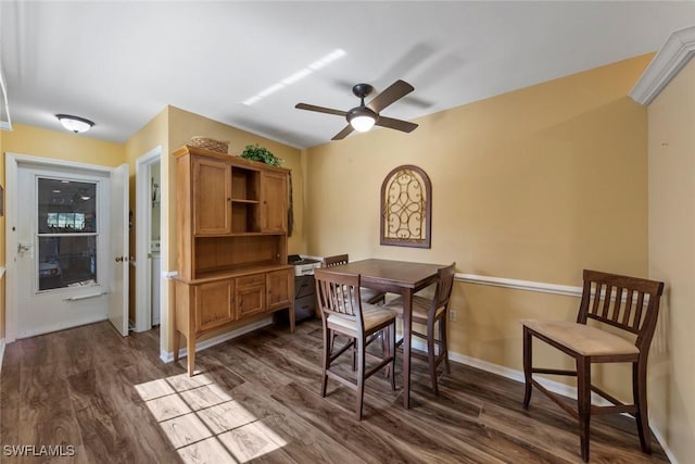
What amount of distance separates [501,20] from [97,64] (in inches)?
110

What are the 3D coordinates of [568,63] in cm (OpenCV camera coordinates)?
(162, -124, 196)

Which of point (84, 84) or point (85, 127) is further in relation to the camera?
point (85, 127)

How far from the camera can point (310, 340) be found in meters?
3.07

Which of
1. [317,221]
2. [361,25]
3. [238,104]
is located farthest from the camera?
[317,221]

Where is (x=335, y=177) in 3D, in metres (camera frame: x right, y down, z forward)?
(-0.18, -0.76, 3.73)

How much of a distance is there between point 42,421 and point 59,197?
9.15 feet

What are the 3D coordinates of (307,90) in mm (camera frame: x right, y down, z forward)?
(-353, -1258, 2373)

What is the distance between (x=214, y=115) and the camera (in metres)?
2.91

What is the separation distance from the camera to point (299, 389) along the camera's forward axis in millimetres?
2176

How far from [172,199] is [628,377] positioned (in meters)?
4.06

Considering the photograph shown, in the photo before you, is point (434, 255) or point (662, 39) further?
point (434, 255)

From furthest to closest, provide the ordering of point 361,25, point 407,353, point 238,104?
point 238,104 > point 407,353 > point 361,25

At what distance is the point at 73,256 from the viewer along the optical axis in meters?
3.46

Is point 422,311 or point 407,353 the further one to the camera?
point 422,311

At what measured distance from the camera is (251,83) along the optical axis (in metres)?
2.28

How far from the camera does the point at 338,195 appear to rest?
12.1 ft

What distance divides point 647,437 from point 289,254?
12.2 ft

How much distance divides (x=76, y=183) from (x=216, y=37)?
10.7 ft

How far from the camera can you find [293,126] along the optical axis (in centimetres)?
323

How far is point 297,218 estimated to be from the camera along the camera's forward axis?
13.6 ft

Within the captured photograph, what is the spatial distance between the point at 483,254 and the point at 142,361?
11.3 feet

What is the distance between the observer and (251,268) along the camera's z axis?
122 inches
